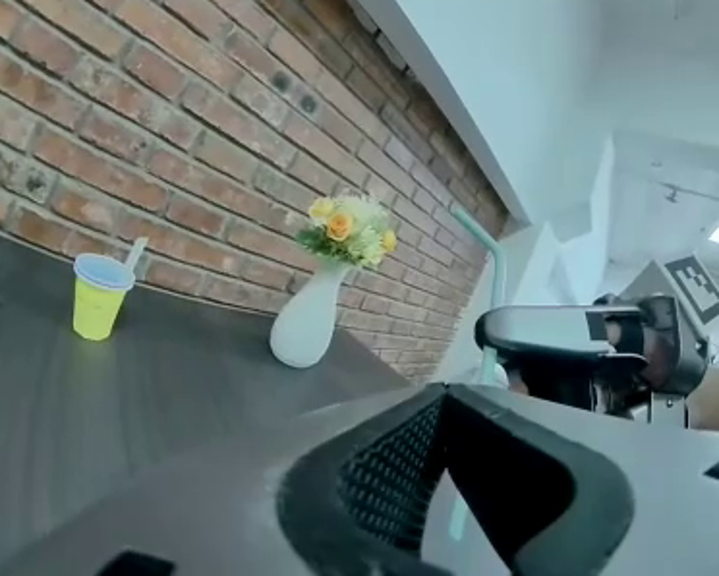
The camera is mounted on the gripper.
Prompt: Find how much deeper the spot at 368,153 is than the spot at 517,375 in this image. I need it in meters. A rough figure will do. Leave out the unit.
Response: 0.50

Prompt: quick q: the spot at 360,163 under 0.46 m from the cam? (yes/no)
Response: No.

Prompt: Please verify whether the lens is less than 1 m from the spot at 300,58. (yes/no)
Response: Yes.

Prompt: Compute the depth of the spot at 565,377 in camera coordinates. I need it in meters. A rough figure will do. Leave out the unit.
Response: 0.17

